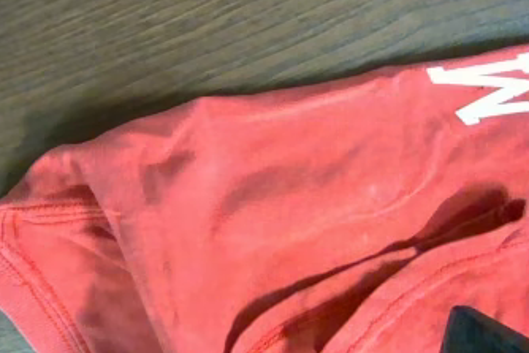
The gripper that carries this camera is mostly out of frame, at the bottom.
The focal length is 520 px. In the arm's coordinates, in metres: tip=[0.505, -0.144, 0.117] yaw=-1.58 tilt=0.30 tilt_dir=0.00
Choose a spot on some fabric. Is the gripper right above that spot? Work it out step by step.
Fabric: at (236, 250)
Spot straight below the gripper: (195, 203)
Offset right in the picture ≈ 0.016 m
Offset up in the picture ≈ -0.021 m
Picture right, in the arm's axes = (cos(yaw), sin(yaw)) = (cos(-1.58), sin(-1.58)) = (-0.009, -1.000)
Picture up, in the arm's axes = (-sin(yaw), cos(yaw)) = (1.000, -0.009)
Move = offset right · picture right + offset up · picture up = 0.016 · (-0.009, -1.000) + (-0.021) · (1.000, -0.009) = (-0.021, -0.016) m
Goal = tip + move = (0.505, -0.144) + (-0.021, -0.016) = (0.484, -0.160) m
Length of the move = √((-0.021)² + (-0.016)²) = 0.026 m
Lined up (within 0.02 m)? 0.026 ≥ 0.02, so no
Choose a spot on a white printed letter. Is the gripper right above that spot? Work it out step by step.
White printed letter: at (475, 75)
Spot straight below the gripper: (195, 203)
Offset right in the picture ≈ 0.108 m
Offset up in the picture ≈ 0.050 m
Picture right, in the arm's axes = (cos(yaw), sin(yaw)) = (cos(-1.58), sin(-1.58)) = (-0.009, -1.000)
Picture up, in the arm's axes = (-sin(yaw), cos(yaw)) = (1.000, -0.009)
Move = offset right · picture right + offset up · picture up = 0.108 · (-0.009, -1.000) + 0.050 · (1.000, -0.009) = (0.049, -0.108) m
Goal = tip + move = (0.505, -0.144) + (0.049, -0.108) = (0.554, -0.252) m
Length of the move = √(0.049² + (-0.108)²) = 0.119 m
Lined up (within 0.02 m)? 0.119 ≥ 0.02, so no
